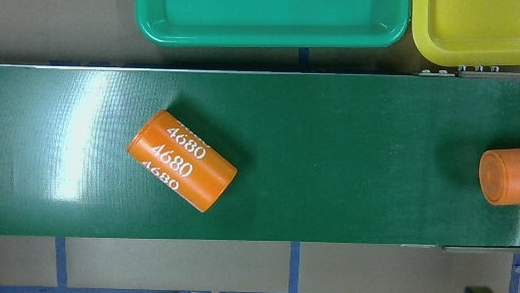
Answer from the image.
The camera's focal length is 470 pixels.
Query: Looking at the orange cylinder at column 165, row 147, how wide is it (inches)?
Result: 1.9 in
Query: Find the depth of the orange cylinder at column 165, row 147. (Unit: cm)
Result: 38.1 cm
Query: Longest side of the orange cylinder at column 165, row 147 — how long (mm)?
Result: 84 mm
